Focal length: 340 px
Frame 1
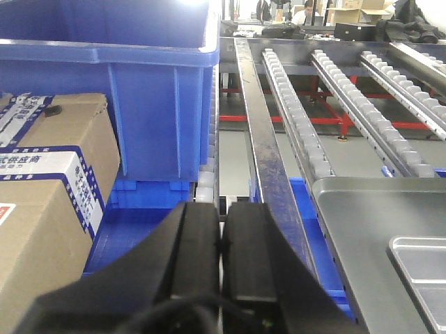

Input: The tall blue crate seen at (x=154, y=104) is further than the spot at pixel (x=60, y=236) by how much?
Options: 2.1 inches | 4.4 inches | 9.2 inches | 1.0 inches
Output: 4.4 inches
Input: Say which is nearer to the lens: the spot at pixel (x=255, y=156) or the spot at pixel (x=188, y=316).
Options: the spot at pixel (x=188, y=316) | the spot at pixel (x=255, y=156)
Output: the spot at pixel (x=188, y=316)
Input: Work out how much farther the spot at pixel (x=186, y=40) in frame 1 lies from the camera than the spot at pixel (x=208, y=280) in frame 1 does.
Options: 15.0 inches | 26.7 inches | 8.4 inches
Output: 26.7 inches
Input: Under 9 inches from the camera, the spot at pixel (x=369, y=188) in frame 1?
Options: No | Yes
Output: No
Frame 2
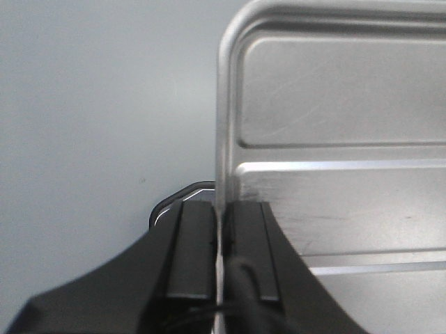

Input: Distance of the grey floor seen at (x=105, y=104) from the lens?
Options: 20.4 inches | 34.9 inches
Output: 34.9 inches
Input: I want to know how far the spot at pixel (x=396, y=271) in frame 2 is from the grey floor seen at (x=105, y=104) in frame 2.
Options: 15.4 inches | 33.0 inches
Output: 33.0 inches
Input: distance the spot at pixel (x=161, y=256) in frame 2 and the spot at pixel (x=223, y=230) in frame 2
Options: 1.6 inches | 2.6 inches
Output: 1.6 inches
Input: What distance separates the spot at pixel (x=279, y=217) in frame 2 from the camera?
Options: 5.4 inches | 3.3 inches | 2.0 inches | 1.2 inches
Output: 5.4 inches
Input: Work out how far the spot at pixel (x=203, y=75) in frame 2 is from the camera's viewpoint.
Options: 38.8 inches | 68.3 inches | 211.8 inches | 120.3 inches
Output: 38.8 inches
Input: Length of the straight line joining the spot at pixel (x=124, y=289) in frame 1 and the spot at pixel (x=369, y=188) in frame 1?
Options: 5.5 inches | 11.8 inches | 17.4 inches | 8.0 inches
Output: 17.4 inches
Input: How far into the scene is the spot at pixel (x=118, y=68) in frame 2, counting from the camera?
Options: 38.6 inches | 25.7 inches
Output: 38.6 inches
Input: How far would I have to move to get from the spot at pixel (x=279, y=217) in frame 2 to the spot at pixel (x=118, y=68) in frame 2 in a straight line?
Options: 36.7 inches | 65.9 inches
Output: 36.7 inches
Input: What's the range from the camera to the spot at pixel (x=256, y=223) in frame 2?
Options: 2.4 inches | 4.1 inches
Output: 4.1 inches
